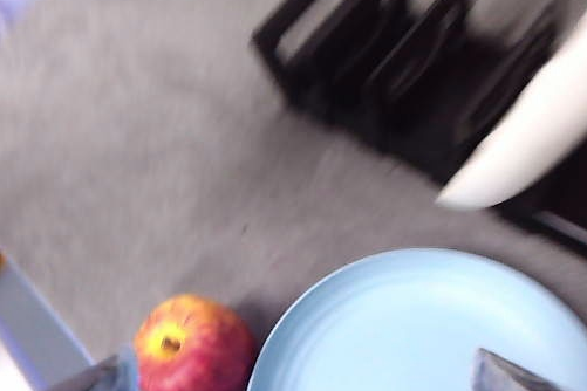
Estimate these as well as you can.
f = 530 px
(1) Is more or less of the apple found on the photo's left half than on its right half?
Solution: More.
(2) To push the apple away from the gripper, which side of it should your hand go on, left or right, as seen from the camera?
Solution: Right.
